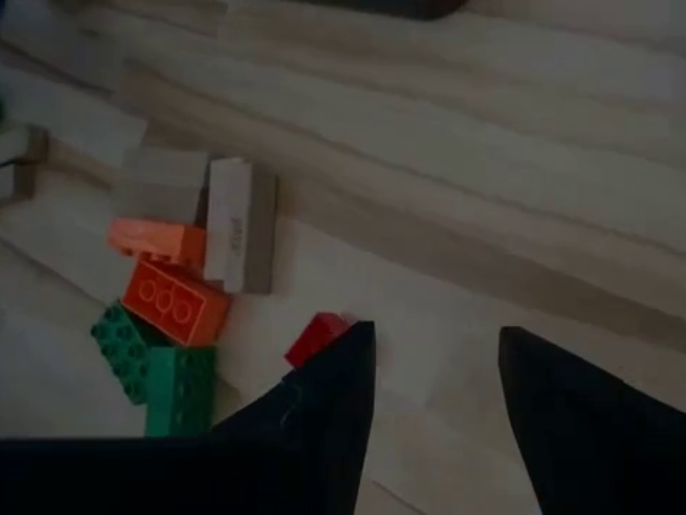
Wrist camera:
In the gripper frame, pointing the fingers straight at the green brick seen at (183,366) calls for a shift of 0.14 metres to the left and 0.10 metres down.
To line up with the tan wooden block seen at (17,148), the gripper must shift left.
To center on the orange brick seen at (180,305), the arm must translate left.
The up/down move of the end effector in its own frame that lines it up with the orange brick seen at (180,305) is 0.07 metres down.
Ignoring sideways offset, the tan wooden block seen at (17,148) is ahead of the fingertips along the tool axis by 0.28 metres.
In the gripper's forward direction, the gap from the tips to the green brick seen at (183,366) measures 0.13 metres.
